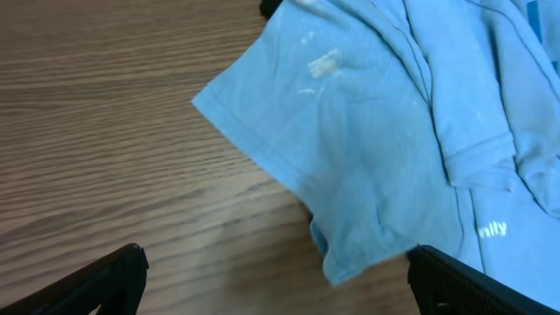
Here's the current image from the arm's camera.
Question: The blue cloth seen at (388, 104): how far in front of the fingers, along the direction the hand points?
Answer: around 11.6 centimetres

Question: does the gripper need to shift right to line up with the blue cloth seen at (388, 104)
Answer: yes

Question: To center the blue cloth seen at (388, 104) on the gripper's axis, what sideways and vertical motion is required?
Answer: right 7.3 centimetres / up 2.4 centimetres

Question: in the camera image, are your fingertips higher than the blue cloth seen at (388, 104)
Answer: no

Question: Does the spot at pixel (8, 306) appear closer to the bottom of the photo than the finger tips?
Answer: yes

